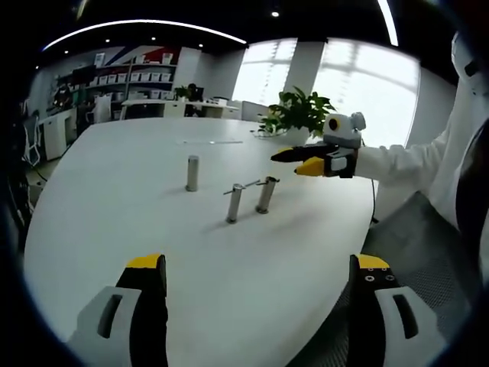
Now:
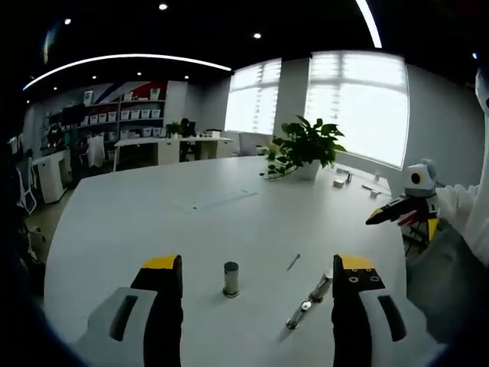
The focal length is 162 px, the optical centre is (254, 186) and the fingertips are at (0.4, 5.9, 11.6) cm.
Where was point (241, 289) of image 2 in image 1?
[200, 188]
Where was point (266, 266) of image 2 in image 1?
[227, 181]
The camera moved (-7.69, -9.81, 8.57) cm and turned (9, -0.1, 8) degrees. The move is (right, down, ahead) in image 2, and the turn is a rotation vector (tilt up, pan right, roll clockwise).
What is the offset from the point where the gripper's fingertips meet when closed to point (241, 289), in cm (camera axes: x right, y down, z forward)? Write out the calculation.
In image 1: (200, 188)
Lens distortion: too large to triangulate
Depth: about 22.4 cm
Right of the camera: about -2.2 cm
Down from the camera: about 16.7 cm
From the fingertips = (right, down, depth) - fingertips = (-2.2, 16.7, 22.4) - (0.4, 5.9, 11.6) = (-2.6, 10.8, 10.8) cm
Between the fingers? no
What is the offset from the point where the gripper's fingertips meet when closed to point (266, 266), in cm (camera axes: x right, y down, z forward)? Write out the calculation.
In image 1: (227, 181)
Lens distortion: too large to triangulate
Depth: about 28.1 cm
Right of the camera: about 2.2 cm
Down from the camera: about 15.2 cm
From the fingertips = (right, down, depth) - fingertips = (2.2, 15.2, 28.1) - (0.4, 5.9, 11.6) = (1.8, 9.3, 16.5) cm
Between the fingers? no
